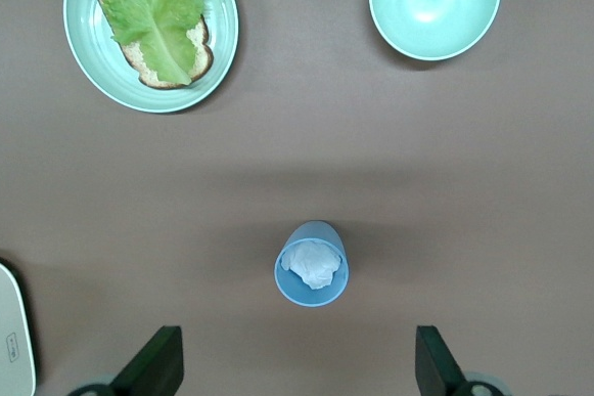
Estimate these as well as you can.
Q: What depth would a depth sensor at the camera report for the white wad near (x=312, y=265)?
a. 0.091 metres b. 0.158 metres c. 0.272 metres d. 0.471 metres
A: d
